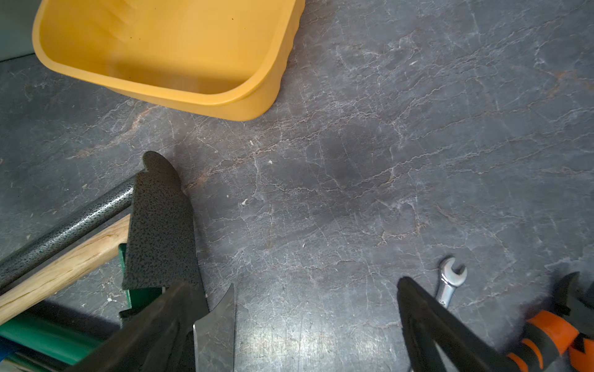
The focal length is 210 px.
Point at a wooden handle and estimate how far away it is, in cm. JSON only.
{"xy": [96, 251], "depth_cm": 19.8}
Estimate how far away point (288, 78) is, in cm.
23.3
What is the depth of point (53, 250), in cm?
22.4
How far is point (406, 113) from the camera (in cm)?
20.9
